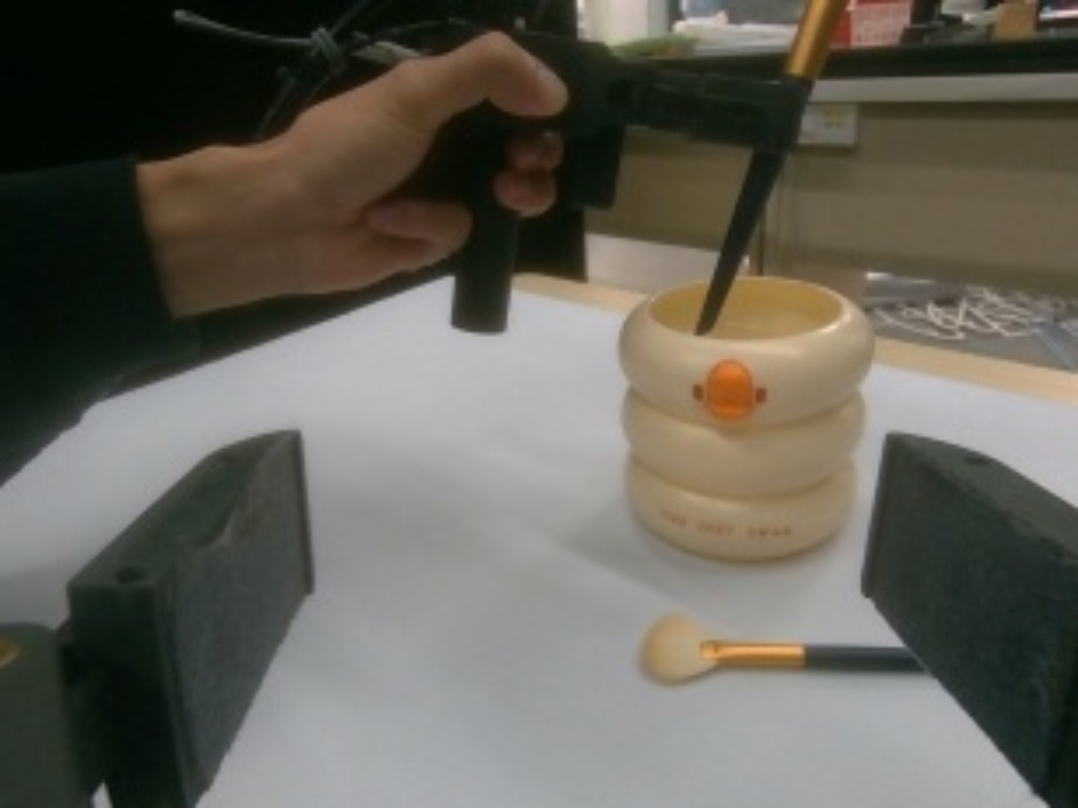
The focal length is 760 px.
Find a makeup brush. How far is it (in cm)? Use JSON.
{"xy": [684, 655], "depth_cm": 26.8}
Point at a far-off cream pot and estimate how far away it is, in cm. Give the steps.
Pixel: (743, 410)
Edges: (624, 417), (862, 417)
Apparent size = 862 - 624 = 238 px
True size ≈ 9.5 cm
Depth = focal length * true size / apparent size = 760 * 9.5 / 238 = 30.3 cm
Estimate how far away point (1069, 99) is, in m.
1.456
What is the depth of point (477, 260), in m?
0.292
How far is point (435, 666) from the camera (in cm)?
28.6
